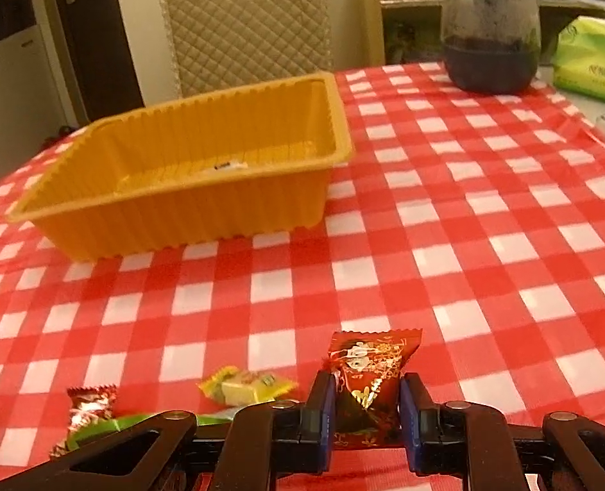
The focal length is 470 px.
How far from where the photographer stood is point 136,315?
1.047 ft

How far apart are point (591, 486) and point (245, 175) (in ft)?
0.914

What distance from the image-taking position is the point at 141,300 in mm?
331

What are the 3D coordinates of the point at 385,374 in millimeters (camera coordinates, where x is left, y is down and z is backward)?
(-24, 38, -137)

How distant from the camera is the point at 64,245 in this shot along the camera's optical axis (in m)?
0.364

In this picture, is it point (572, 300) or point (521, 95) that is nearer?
point (572, 300)

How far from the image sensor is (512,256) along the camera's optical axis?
0.301 metres

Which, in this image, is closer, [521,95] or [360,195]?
[360,195]

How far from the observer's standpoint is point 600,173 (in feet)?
1.179

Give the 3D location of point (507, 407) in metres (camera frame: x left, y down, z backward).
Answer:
(-0.100, 0.080, -0.211)

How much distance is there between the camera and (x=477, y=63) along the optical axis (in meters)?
0.522

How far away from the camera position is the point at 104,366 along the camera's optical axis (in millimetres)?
284

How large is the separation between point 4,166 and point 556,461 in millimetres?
2930

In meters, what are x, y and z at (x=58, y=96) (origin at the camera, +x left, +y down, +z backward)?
(1.715, -1.031, -2.909)

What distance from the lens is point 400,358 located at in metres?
0.142

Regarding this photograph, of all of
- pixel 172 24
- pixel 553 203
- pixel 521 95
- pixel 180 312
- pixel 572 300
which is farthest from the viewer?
pixel 172 24

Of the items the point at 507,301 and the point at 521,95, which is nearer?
the point at 507,301

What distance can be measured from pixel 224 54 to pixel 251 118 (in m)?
0.821

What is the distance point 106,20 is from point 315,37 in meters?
2.311

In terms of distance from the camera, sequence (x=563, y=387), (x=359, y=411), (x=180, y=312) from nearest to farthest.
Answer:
(x=359, y=411), (x=563, y=387), (x=180, y=312)

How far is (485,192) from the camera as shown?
0.364 meters

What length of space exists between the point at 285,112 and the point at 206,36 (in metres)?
0.840

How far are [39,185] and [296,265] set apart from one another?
0.794 ft
